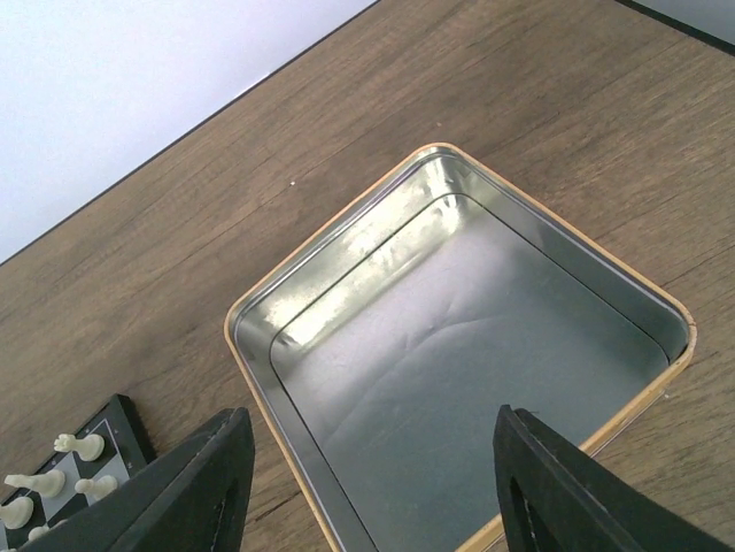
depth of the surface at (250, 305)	11 in
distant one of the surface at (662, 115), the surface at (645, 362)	the surface at (662, 115)
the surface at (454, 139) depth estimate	14 in
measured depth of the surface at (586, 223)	11 in
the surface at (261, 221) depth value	15 in
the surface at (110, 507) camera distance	2 in
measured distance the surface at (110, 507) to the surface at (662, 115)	14 in
